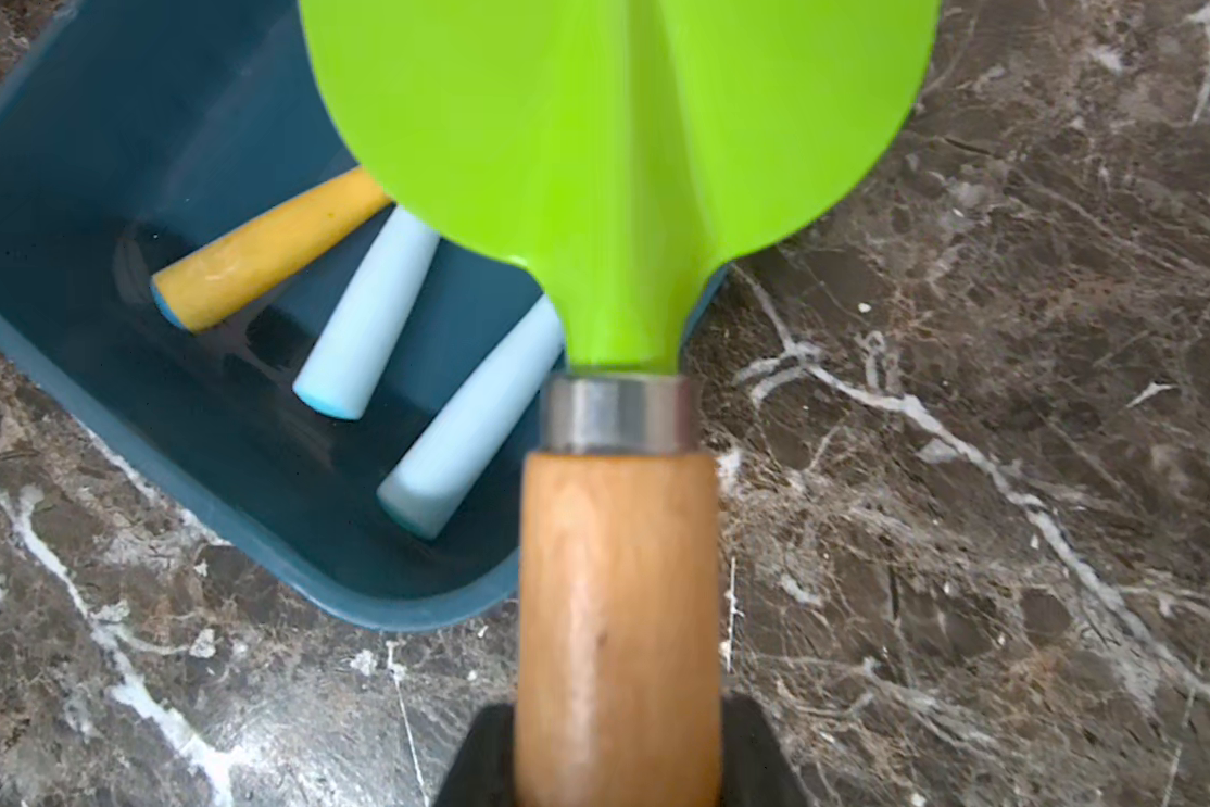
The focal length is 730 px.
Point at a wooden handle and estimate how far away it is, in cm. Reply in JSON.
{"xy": [618, 729], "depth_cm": 6.8}
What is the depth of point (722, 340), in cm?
28.2
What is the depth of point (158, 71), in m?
0.29
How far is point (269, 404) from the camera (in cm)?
28.5
